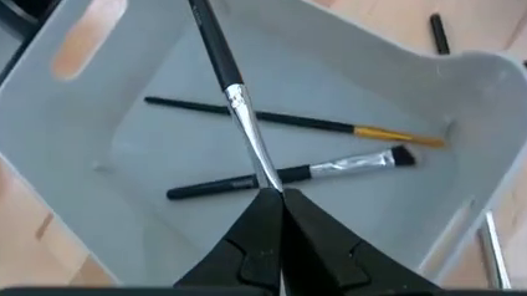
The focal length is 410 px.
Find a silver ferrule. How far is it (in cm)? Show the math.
Location: (362, 163)
Edge pixels: (309, 169), (393, 158)
Span in the image = sqrt((393 - 309)^2 + (169 - 158)^2) = 85 px
Actual span ≈ 4.2 cm
Distance from the camera = focal length * actual span / span in the image = 410 * 4.2 / 85 = 20.3 cm
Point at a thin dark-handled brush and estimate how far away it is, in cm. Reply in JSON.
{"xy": [398, 157], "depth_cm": 20.1}
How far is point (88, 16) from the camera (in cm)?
29.9
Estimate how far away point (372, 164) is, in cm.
20.5
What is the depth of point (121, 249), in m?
0.169
